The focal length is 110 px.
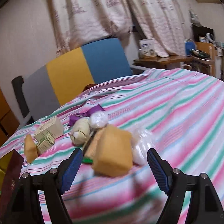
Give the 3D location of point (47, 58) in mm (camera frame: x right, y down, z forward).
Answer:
(-744, -637, 951)

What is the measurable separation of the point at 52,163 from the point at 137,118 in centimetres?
25.2

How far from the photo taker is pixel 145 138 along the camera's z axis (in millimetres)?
173

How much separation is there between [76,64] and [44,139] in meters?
0.794

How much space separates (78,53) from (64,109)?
26.75 inches

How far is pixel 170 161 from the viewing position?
147 millimetres

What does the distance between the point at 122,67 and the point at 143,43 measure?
1.388 ft

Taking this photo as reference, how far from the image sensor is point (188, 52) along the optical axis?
3.869 feet

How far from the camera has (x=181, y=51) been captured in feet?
3.736

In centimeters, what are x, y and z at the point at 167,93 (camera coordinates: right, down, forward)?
(20.3, -7.1, 34.4)

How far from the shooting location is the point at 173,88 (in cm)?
36.6

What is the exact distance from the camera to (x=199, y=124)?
187 mm

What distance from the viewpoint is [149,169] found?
151 mm

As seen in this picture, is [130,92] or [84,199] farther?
[130,92]

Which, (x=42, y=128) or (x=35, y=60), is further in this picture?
(x=35, y=60)

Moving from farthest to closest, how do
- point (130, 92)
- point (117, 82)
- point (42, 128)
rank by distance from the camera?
1. point (117, 82)
2. point (130, 92)
3. point (42, 128)

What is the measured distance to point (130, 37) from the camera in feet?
3.594
